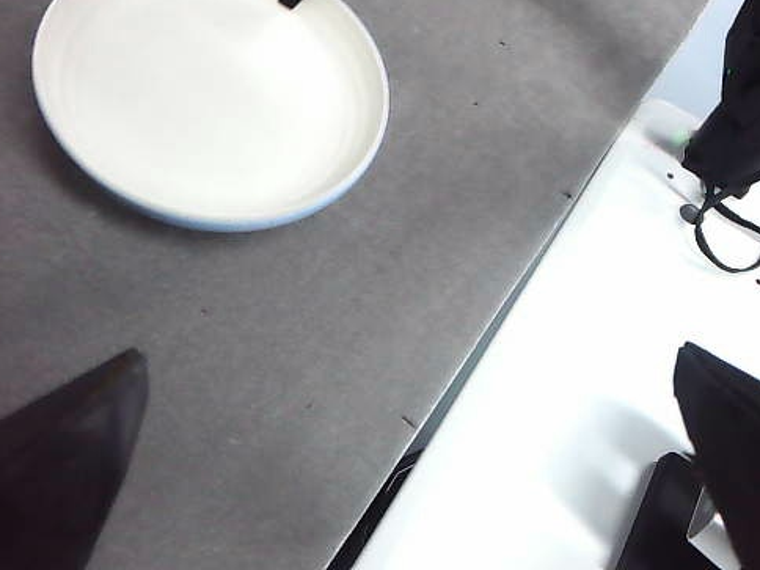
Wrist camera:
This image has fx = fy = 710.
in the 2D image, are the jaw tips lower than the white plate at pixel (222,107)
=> yes
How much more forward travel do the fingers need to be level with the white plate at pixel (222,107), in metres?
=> 0.378
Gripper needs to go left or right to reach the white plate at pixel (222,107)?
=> left
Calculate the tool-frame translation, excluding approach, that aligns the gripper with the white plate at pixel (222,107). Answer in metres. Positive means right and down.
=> -0.134, 0.046
